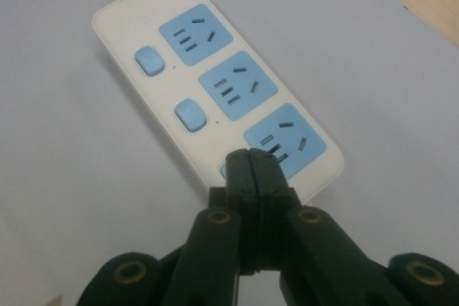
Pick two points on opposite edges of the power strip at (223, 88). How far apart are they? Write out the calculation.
True size ~ 7.0 cm
Edges: (170, 134), (260, 58)
Size in pixels = sqrt((260 - 170)**2 + (134 - 58)**2) = 118 px
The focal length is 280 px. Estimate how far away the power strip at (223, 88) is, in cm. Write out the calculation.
Distance from the camera = focal length * true size / size in pixels = 280 * 7.0 / 118 = 16.6 cm
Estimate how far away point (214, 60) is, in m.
0.163
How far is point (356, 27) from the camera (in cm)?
20.8
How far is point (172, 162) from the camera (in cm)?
17.6
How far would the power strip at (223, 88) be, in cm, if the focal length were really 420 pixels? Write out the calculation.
Distance from the camera = focal length * true size / size in pixels = 420 * 7.0 / 118 = 24.9 cm
